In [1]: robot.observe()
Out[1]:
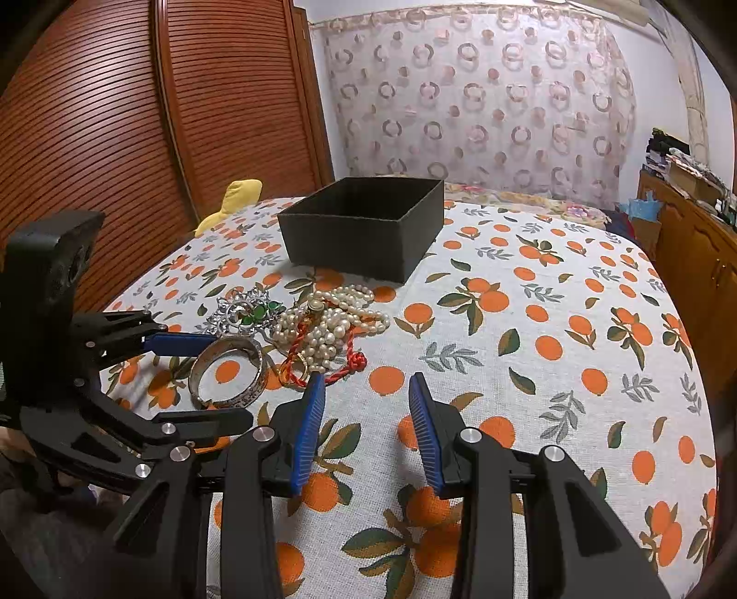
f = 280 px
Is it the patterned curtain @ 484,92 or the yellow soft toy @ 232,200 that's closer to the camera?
The yellow soft toy is in front.
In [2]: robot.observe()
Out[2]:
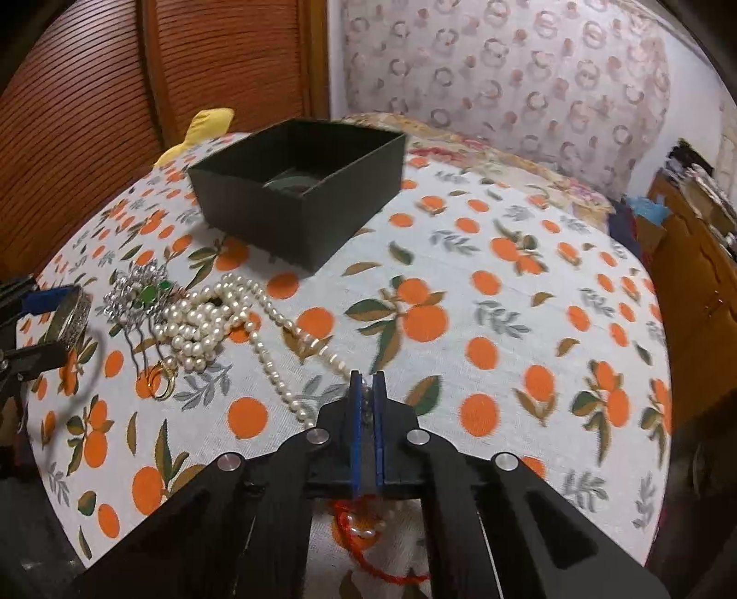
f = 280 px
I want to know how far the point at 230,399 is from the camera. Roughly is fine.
Close to 13 cm.
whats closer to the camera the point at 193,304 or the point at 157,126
I'd say the point at 193,304.
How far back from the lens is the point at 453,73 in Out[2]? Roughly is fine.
133 cm from the camera.
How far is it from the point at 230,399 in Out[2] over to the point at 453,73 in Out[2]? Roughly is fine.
Looks like 213 cm.
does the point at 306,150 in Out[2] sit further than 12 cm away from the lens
Yep.
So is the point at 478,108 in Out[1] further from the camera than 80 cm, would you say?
Yep.
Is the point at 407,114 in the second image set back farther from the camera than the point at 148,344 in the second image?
Yep.
